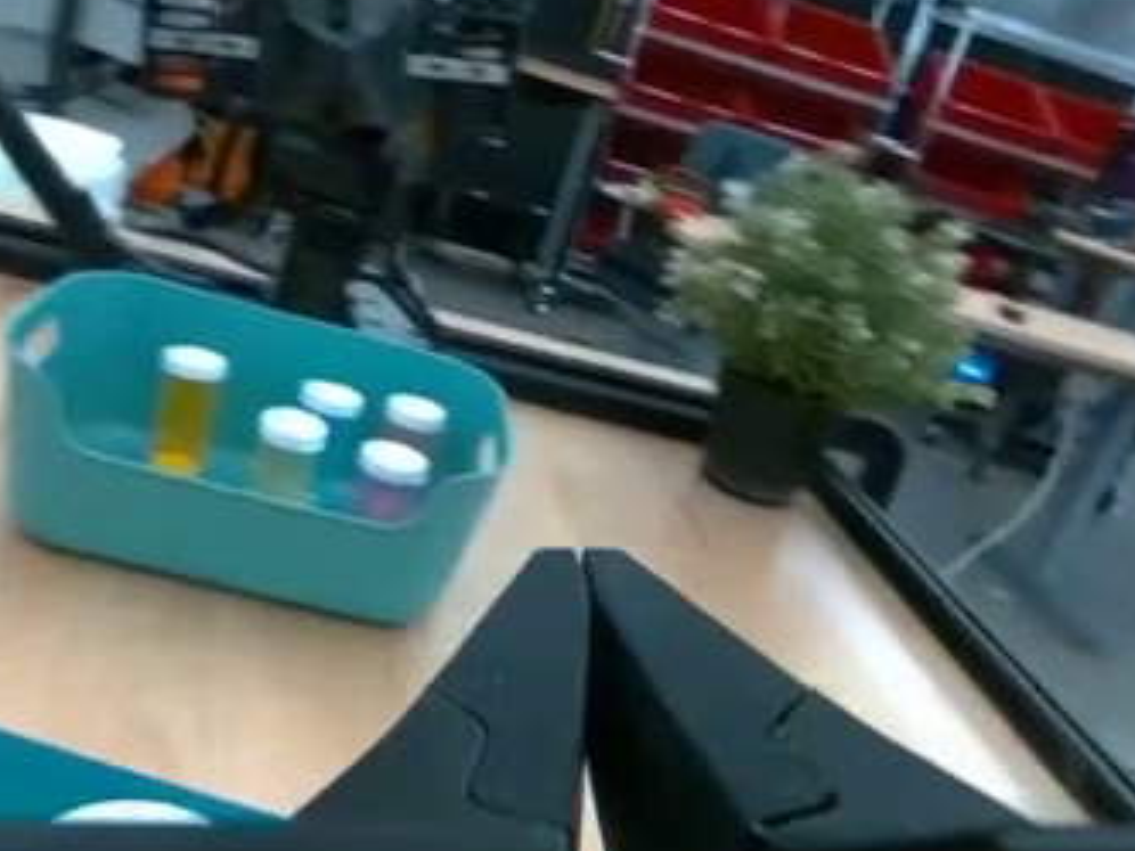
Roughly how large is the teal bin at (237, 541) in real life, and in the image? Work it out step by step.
Physical span: about 18.1 cm
Edge pixels: (8, 389), (487, 504)
Apparent span = sqrt((487 - 8)^2 + (504 - 389)^2) = 493 px
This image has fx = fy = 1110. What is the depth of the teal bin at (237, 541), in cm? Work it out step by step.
Distance from the camera = focal length * physical span / apparent span = 1110 * 18.1 / 493 = 40.8 cm
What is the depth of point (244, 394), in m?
0.538
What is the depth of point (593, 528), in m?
0.606
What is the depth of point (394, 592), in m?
0.433
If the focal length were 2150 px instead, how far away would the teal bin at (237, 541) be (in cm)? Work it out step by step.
Distance from the camera = focal length * physical span / apparent span = 2150 * 18.1 / 493 = 78.9 cm
